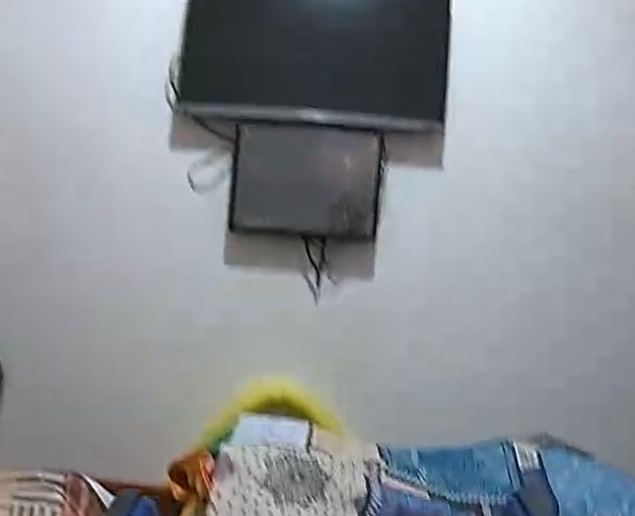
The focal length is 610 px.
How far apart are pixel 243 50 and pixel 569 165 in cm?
100.2

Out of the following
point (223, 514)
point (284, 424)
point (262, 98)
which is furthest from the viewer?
point (262, 98)

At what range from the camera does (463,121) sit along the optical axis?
1.70m

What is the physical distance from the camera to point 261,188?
1614mm

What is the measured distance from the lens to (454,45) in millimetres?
1692

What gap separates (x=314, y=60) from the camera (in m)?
1.61

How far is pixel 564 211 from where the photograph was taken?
1.71 meters

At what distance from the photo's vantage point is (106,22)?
1663 millimetres

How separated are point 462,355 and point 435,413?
0.626ft

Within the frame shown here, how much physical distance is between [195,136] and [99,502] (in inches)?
40.61

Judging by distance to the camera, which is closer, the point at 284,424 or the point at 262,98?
the point at 284,424

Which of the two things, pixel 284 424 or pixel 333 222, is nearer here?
pixel 284 424

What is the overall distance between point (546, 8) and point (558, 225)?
2.268 ft

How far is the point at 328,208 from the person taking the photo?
1.62m

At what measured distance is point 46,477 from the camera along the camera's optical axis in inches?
42.16

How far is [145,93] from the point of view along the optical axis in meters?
1.67

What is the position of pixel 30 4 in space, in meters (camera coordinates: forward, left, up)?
(1.655, 0.899, 0.832)

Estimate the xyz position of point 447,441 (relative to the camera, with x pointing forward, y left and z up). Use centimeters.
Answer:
(172.3, -38.9, -54.2)

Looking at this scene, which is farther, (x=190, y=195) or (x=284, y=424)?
(x=190, y=195)

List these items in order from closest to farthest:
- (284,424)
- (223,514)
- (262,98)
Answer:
(223,514) → (284,424) → (262,98)

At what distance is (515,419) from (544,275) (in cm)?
44.6

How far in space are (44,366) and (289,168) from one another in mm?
929

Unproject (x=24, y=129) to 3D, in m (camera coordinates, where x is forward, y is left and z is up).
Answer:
(1.662, 0.881, 0.412)
